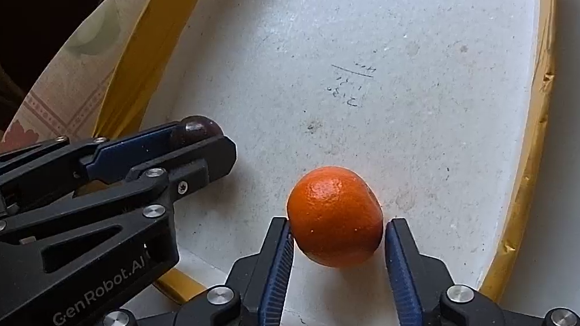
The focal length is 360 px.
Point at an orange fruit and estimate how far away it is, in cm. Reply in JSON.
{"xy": [334, 214], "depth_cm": 10.5}
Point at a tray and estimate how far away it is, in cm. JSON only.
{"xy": [357, 9], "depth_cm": 17.5}
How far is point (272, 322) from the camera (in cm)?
7.5
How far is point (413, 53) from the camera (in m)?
0.156
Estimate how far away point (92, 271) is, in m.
0.067
